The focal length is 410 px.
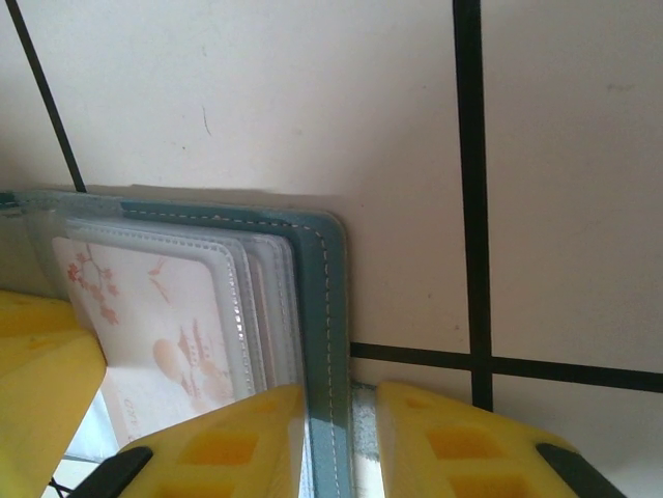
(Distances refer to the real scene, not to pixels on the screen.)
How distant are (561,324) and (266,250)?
2.19 inches

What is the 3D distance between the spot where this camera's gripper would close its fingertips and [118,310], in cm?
6.1

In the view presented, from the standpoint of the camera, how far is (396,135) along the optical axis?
70mm

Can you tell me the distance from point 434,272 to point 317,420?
47 mm

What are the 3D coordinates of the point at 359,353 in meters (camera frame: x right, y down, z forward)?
(0.006, 0.022, 0.091)

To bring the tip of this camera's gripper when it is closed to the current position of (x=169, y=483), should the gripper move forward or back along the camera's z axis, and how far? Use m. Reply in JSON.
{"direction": "back", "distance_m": 0.036}

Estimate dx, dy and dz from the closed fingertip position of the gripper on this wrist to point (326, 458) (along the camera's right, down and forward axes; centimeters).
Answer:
(-0.3, 1.6, 0.8)

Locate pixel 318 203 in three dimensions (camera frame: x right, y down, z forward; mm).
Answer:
(-3, -10, 81)

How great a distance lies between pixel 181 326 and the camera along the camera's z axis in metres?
0.096

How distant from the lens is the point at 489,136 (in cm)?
6.4

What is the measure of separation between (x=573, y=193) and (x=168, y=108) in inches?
3.13

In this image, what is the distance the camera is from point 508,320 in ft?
0.244

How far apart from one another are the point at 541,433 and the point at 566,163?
1.69 inches

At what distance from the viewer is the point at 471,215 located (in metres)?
0.070

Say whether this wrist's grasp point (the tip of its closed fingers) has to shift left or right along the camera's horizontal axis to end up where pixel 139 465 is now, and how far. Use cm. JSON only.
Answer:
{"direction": "left", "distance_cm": 3.0}

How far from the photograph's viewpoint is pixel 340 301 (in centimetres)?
8.4

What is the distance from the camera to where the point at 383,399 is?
0.269 feet

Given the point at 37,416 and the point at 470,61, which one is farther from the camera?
the point at 37,416

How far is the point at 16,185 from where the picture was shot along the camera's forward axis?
12.0cm

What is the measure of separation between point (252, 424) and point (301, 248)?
0.111 ft

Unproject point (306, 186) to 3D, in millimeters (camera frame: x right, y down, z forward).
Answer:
(-5, -13, 81)

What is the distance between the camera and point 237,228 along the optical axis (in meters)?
0.087

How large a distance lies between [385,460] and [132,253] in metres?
0.071

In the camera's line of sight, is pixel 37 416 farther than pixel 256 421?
Yes

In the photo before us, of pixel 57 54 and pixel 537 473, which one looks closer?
pixel 537 473
